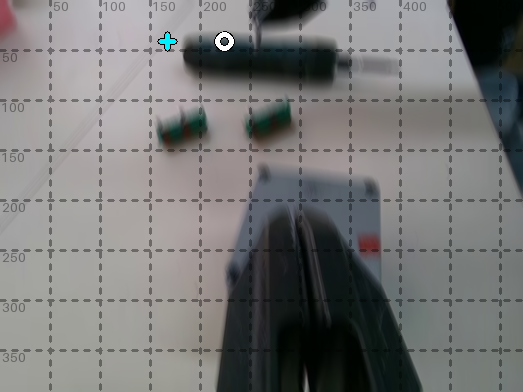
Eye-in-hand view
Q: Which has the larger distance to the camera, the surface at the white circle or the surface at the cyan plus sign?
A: The surface at the cyan plus sign lies farther out.
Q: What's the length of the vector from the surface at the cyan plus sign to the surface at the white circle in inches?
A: approx 5.1 in
